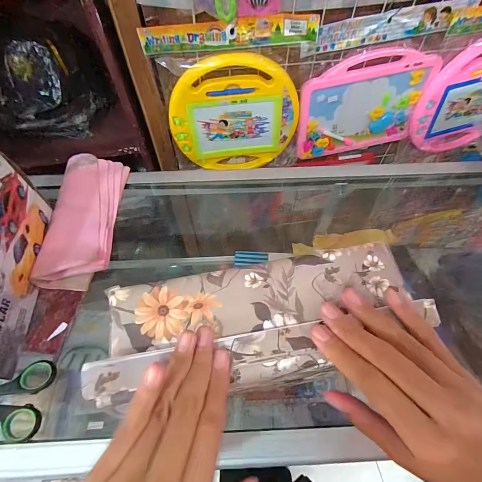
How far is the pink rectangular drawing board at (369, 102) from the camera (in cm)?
67.0
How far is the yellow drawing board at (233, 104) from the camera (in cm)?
65.6
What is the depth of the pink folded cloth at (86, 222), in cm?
40.9
